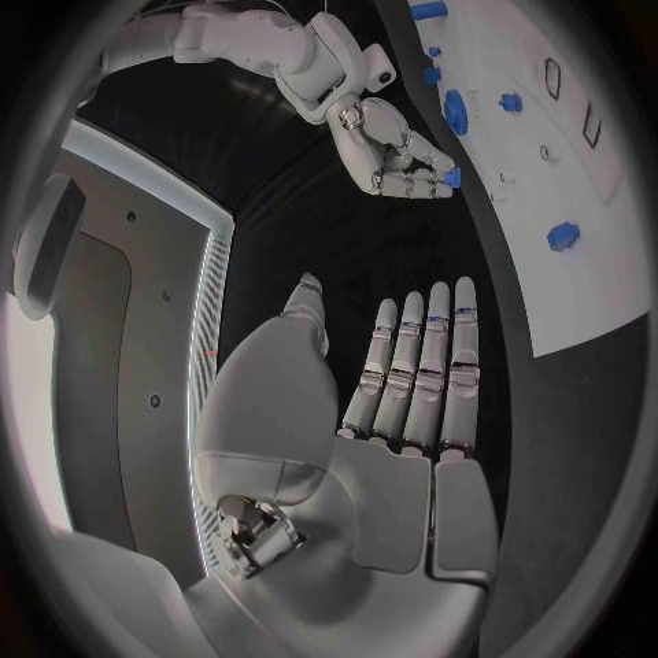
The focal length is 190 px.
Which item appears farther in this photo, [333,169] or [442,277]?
[333,169]

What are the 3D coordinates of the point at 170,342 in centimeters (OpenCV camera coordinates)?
(-116.7, 7.3, 103.6)

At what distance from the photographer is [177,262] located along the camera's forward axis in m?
1.104

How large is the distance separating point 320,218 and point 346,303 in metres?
0.420

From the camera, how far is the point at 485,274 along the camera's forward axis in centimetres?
44.9

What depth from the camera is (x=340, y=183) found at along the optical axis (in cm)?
84.1

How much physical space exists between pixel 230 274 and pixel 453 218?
152.1 centimetres

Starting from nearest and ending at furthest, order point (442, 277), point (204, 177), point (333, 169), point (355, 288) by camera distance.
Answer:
1. point (442, 277)
2. point (355, 288)
3. point (333, 169)
4. point (204, 177)

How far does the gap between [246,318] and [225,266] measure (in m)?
0.639

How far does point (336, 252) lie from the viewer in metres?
0.784

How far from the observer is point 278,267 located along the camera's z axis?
1.002 metres

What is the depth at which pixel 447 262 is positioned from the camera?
52.3 cm

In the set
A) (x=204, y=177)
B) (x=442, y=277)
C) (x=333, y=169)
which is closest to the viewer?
(x=442, y=277)

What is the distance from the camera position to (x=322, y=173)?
0.935 meters

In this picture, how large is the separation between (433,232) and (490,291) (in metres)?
0.250

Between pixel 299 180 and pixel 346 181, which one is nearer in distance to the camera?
pixel 346 181

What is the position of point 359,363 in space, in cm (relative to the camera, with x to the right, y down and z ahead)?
(9.8, 9.7, 64.5)

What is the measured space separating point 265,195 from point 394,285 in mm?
1242

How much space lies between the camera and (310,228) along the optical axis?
908 millimetres

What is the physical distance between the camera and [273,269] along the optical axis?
1.032 meters

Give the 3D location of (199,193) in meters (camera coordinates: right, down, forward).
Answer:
(-1.187, -0.972, 1.238)

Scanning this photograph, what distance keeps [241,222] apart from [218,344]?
2.872 feet

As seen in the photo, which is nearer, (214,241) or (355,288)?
(355,288)
